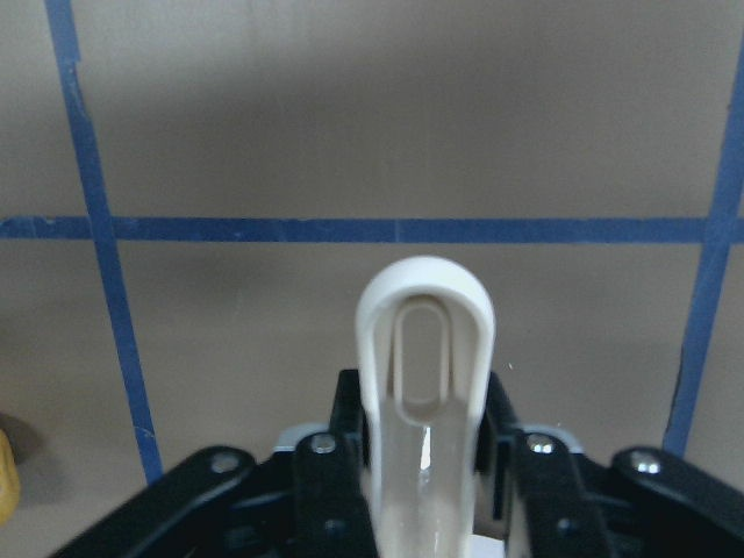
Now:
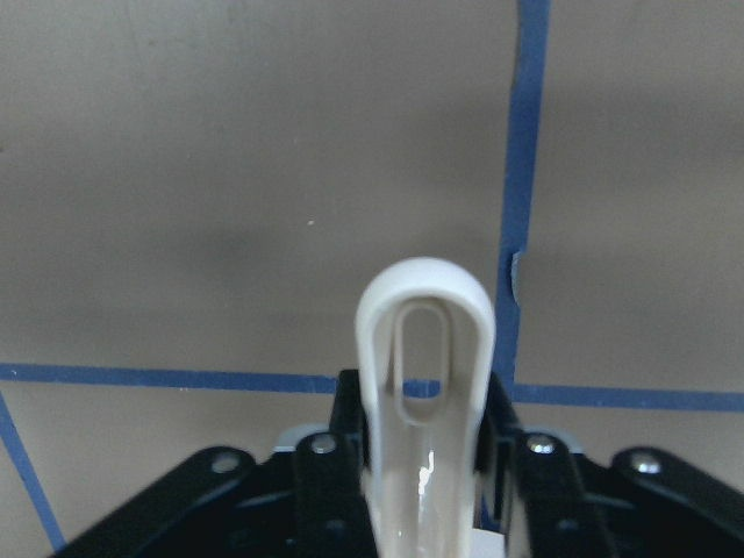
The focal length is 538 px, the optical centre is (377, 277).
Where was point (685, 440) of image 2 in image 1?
[292, 284]
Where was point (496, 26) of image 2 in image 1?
out of view
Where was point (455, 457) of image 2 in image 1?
moved
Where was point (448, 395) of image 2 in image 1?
moved
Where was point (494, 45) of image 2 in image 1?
out of view
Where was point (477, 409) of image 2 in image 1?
moved
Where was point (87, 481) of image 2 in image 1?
out of view
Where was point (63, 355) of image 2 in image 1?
out of view
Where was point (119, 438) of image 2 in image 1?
out of view
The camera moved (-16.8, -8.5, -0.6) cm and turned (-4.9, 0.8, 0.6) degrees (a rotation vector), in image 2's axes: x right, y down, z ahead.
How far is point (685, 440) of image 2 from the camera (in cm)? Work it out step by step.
In image 1: (292, 284)
Lens distortion: small
With the camera's turn undone = (292, 284) rotated by (4.9, -0.8, -0.6) degrees = (284, 239)
Shift in x = 284 - 685 = -401 px
Pixels from centre = 284 - 377 = -93 px
Depth = (focal length * move right - pixels from centre * move ahead) / shift = (538 * (-16.8) - (-93) * (-0.6)) / (-401) = (-9038.4 - 55.8) / (-401) = -9094.2 / (-401) = 22.7 cm
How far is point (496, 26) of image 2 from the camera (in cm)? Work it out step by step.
In image 1: out of view, so can't triangulate
Depth ~ 17.7 cm
